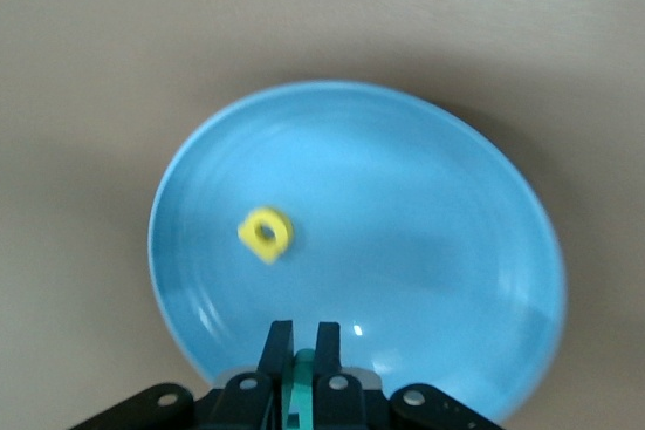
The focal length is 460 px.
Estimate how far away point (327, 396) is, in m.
0.111
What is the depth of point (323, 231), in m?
0.224
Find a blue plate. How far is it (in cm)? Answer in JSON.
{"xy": [424, 247], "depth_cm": 21.5}
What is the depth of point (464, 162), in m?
0.193
